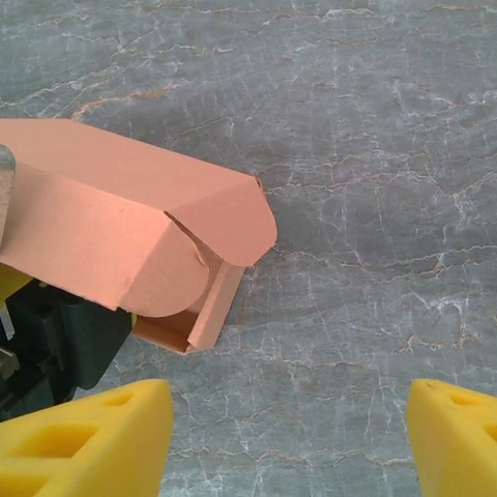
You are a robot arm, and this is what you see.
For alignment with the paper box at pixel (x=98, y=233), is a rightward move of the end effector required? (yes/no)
No.
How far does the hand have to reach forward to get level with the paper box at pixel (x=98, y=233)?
The remaining forward travel before the fingers are even with the paper box at pixel (x=98, y=233) is 2.8 in.
